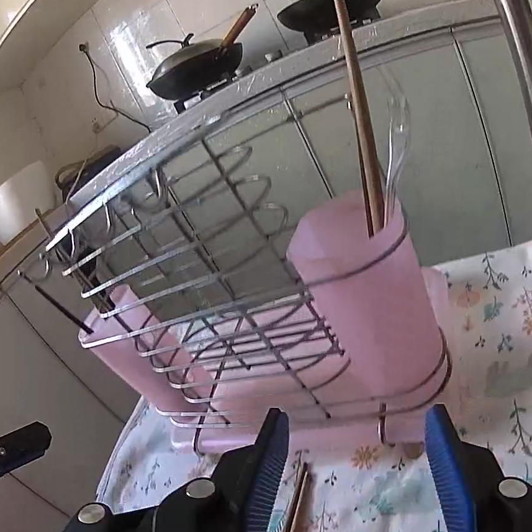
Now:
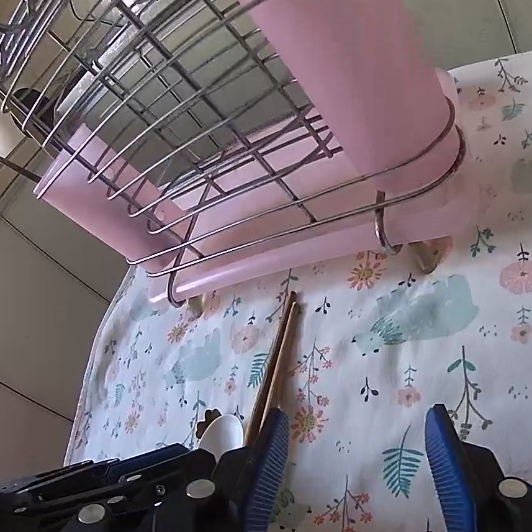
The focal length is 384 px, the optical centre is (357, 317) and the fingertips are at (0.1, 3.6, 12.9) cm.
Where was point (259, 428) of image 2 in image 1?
out of view
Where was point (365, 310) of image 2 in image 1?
[365, 486]
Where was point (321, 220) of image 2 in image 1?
[335, 417]
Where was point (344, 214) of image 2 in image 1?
[354, 416]
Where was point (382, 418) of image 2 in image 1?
out of view
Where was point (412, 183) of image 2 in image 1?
[409, 401]
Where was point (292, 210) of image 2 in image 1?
[309, 402]
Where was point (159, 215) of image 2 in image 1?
[188, 375]
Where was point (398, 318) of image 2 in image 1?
[391, 496]
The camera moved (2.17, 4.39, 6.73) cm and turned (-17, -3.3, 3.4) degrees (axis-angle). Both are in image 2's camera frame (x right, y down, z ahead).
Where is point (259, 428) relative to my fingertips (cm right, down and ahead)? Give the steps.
In image 1: out of view, so can't triangulate
Depth by eye ≈ 20.4 cm
Right of the camera ≈ -5.5 cm
Down from the camera ≈ 6.2 cm
Offset = (right, down, depth) - fingertips = (-5.5, 6.2, 20.4) - (0.1, 3.6, 12.9) = (-5.6, 2.6, 7.5) cm
If I closed now, would that point be between the fingertips? no
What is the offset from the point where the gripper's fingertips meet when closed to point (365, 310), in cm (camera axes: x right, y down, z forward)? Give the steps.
In image 1: (365, 486)
Lens distortion: too large to triangulate
Depth by eye ≈ 21.2 cm
Right of the camera = (x - centre x) · depth / focal length = (365 - 357) · 21.2 / 384 = 0.4 cm
Down from the camera = (y - centre y) · depth / focal length = (310 - 317) · 21.2 / 384 = -0.4 cm
Offset = (right, down, depth) - fingertips = (0.4, -0.4, 21.2) - (0.1, 3.6, 12.9) = (0.3, -4.0, 8.3) cm
If I closed now, would that point be between the fingertips? no
